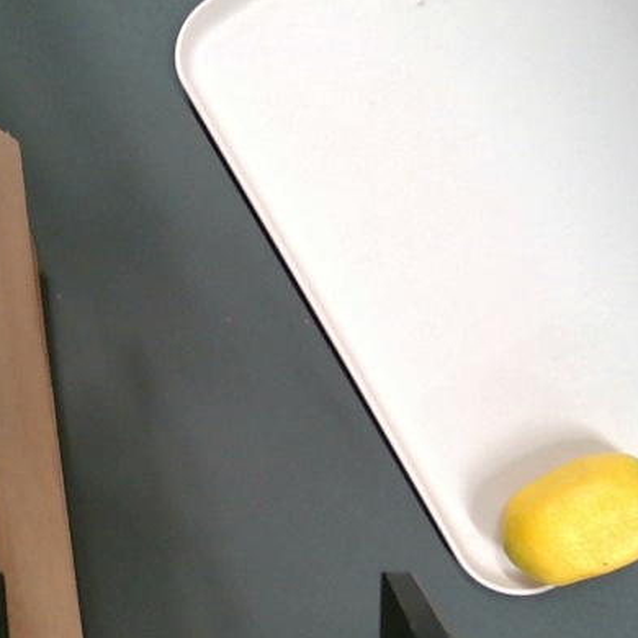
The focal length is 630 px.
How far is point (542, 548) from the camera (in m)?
0.305
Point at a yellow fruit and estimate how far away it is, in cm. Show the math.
Location: (589, 517)
Opposite edges: (566, 466), (611, 571)
Span in the image = √((611 − 566)² + (571 − 466)²) = 114 px
Real span ≈ 5.2 cm
Distance = focal length × real span ÷ span in the image = 630 × 5.2 ÷ 114 = 28.7 cm
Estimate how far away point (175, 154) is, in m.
0.385
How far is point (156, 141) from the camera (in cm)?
38.8
